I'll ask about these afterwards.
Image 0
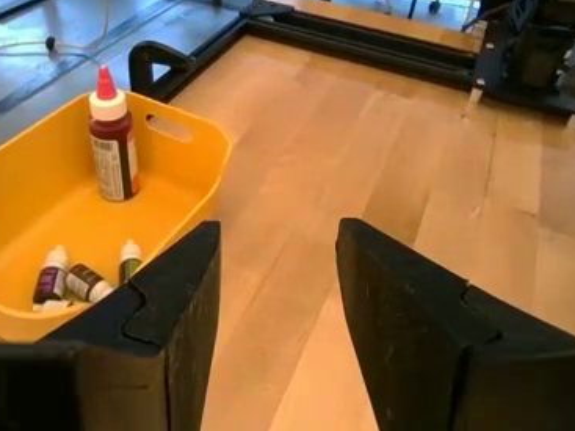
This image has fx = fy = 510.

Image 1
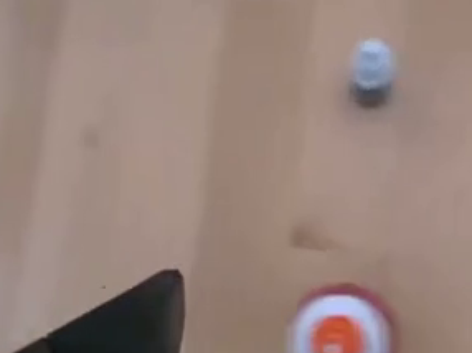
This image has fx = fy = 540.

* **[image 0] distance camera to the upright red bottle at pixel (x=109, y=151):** 40.7 cm
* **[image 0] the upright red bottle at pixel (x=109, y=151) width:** 3.3 cm
